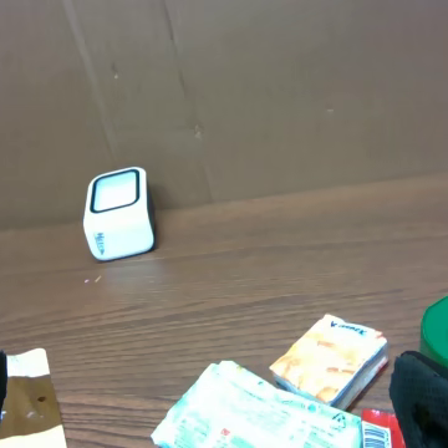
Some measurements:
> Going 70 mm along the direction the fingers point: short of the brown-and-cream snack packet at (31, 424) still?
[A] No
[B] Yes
[B]
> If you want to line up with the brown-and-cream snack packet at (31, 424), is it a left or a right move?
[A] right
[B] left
[B]
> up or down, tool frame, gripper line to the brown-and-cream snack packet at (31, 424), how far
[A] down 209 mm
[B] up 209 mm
[A]
